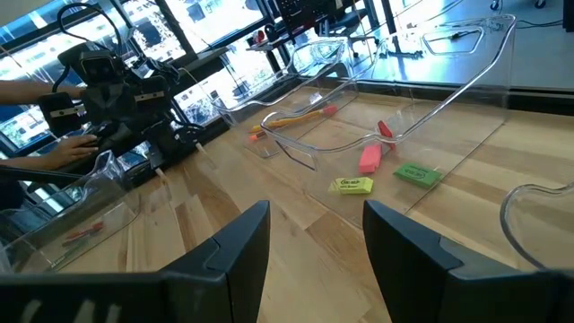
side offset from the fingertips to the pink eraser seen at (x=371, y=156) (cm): 9.2 to the right
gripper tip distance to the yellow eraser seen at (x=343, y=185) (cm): 24.3
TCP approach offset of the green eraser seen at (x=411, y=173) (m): 0.203
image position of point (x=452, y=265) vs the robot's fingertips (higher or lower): lower
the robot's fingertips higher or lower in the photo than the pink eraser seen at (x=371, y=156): lower
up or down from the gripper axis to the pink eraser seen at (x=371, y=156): down
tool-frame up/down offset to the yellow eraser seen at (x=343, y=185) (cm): 9.2 down
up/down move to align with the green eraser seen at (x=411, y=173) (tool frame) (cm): 7.0 down
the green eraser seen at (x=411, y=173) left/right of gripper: right
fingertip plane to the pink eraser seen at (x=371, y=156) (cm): 25.9
